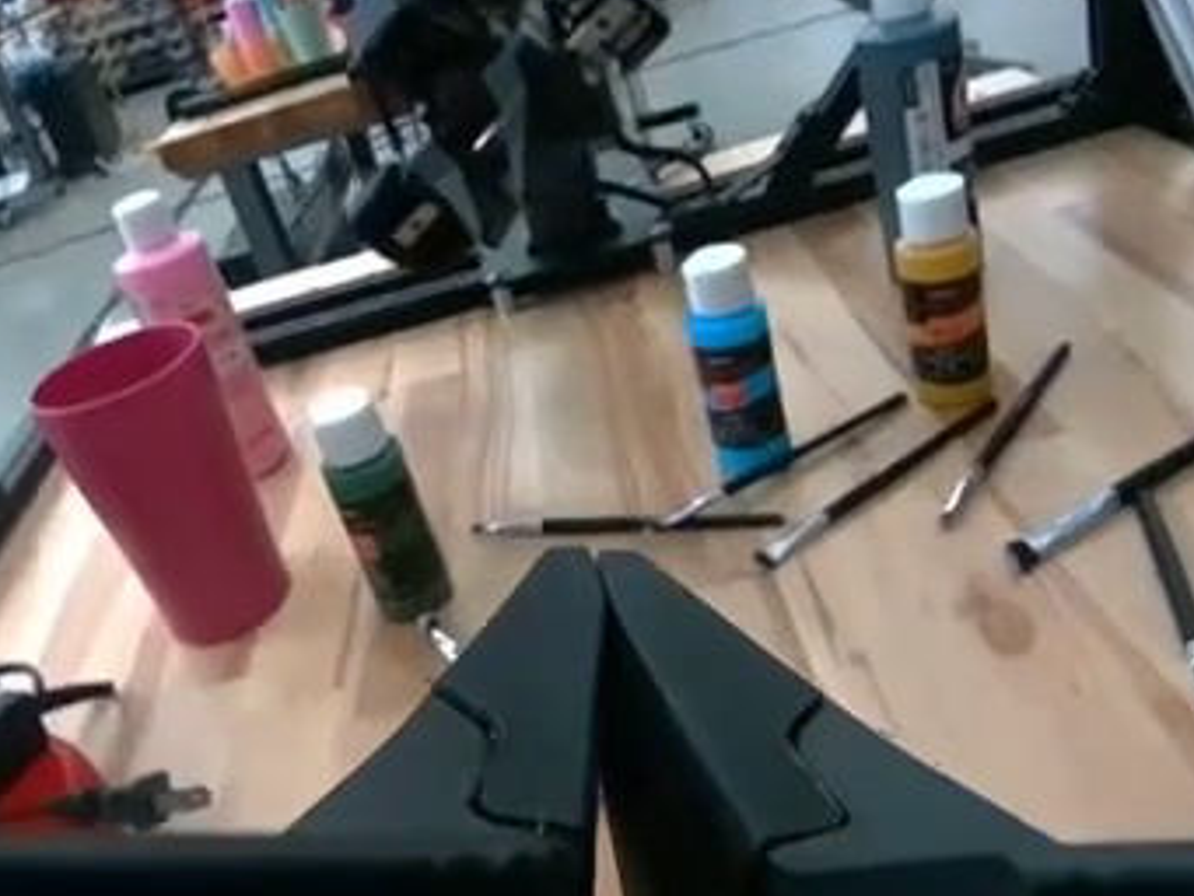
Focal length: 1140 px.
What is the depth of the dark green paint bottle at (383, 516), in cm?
49.3
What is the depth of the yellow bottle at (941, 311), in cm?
50.3
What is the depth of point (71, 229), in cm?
503.7
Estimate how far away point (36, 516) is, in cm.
68.4
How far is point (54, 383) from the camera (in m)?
0.49
